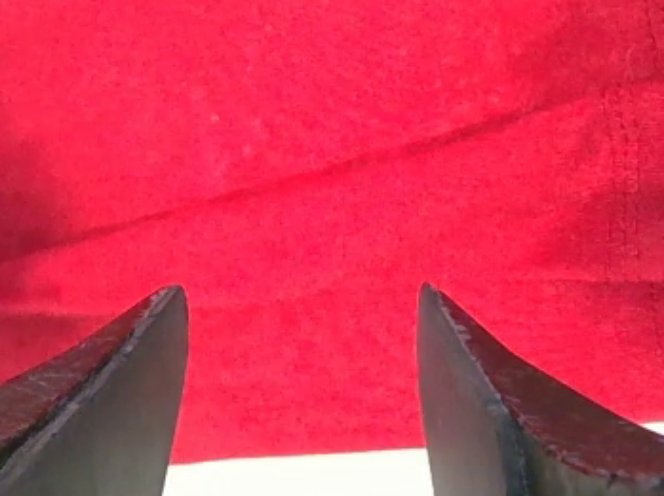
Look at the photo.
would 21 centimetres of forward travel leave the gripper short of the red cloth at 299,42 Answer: no
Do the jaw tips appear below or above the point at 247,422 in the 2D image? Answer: above
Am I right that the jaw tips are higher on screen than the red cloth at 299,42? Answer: no
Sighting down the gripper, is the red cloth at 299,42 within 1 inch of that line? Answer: yes
